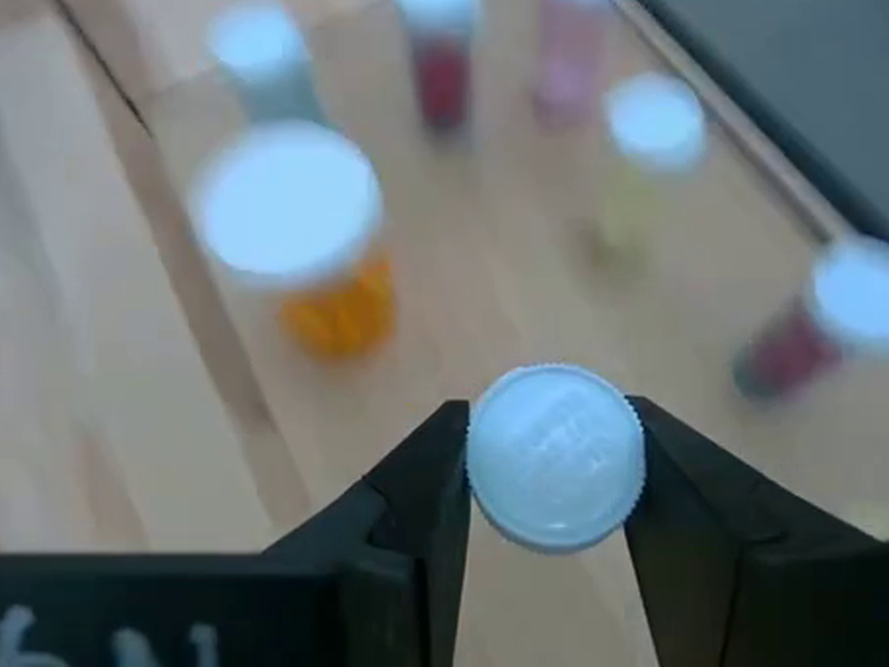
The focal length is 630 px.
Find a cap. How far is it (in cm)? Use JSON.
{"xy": [557, 446], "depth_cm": 9.0}
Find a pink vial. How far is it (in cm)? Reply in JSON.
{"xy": [567, 94], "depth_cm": 23.8}
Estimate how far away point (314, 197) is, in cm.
16.1
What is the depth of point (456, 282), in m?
0.225
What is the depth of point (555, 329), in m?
0.217
